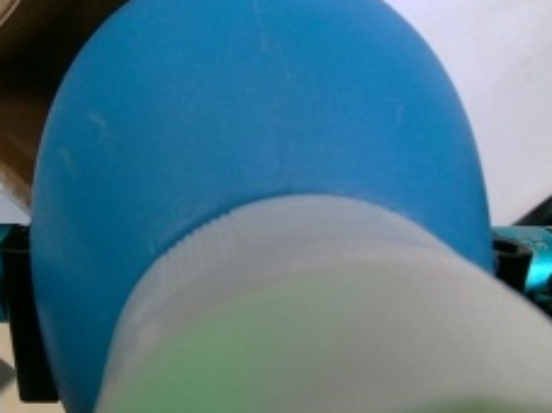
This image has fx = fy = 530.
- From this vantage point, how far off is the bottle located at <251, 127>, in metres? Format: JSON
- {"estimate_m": 0.09}
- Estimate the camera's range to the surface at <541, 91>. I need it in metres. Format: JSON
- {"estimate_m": 0.37}
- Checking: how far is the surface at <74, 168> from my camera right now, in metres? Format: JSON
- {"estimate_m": 0.09}
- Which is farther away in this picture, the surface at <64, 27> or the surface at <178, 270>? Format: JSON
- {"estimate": "surface at <64, 27>"}
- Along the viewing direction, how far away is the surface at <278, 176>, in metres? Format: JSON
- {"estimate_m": 0.09}
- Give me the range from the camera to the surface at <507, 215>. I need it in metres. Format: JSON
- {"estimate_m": 0.39}
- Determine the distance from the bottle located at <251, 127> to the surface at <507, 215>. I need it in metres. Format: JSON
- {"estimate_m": 0.34}
